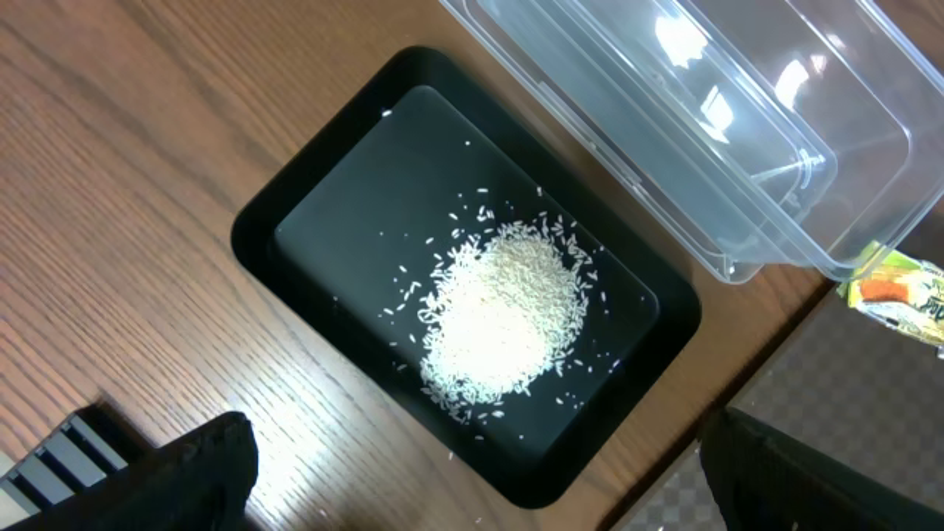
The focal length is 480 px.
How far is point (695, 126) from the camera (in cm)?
26.1
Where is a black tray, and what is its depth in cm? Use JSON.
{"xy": [421, 145], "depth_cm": 34.8}
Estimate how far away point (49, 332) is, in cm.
31.8
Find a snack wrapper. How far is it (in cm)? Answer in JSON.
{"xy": [896, 295], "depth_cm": 35.9}
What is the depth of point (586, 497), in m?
0.350
